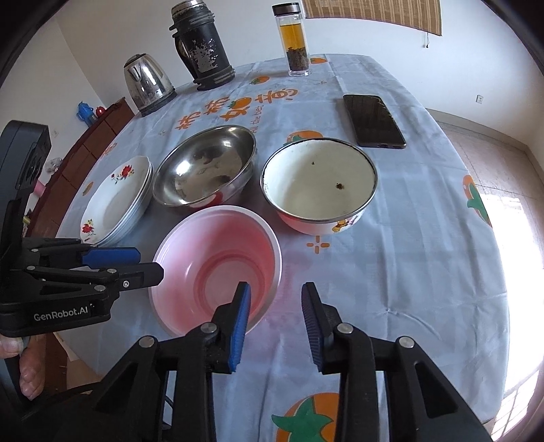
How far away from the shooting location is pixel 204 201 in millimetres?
175

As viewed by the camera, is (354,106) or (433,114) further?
(433,114)

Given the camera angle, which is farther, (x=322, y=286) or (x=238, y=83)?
(x=238, y=83)

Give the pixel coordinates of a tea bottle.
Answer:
[294,40]

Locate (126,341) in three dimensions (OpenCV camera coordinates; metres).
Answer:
(-0.180, 0.131, 0.181)

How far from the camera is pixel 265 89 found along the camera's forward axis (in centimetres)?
41.0

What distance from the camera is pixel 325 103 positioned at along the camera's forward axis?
324 millimetres

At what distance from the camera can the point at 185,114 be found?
440 millimetres

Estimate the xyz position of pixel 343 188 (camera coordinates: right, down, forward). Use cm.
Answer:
(7.8, -5.1, 22.0)

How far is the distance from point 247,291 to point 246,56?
6.517ft

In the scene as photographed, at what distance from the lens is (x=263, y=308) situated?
5.23 inches

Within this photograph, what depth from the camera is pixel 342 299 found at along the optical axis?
16.6cm

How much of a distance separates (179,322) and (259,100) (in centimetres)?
42.7

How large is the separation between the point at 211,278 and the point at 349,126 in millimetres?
287

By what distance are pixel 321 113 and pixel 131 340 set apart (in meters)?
0.434

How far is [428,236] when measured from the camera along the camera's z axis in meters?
0.172

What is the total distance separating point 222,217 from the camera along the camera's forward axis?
6.91 inches

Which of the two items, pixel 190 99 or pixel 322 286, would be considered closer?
pixel 322 286
